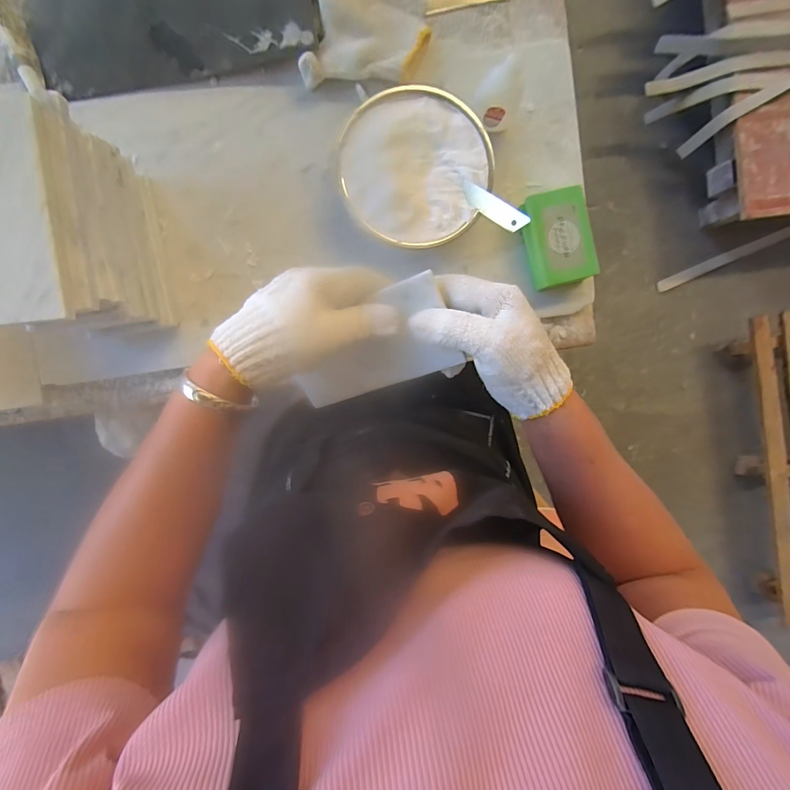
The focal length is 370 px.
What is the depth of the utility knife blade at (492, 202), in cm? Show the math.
Opposite edges: (462, 184), (529, 224)
True size ~ 7.4 cm
Size in the image = sqrt((529 - 462)**2 + (224 - 184)**2) = 78 px
Depth = focal length * true size / size in the image = 370 * 7.4 / 78 = 35.1 cm
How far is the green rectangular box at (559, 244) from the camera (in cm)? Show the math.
Opposite edges: (548, 191), (567, 284)
True size ~ 10.1 cm
Size in the image = sqrt((567 - 548)**2 + (284 - 191)**2) = 95 px
Depth = focal length * true size / size in the image = 370 * 10.1 / 95 = 39.3 cm
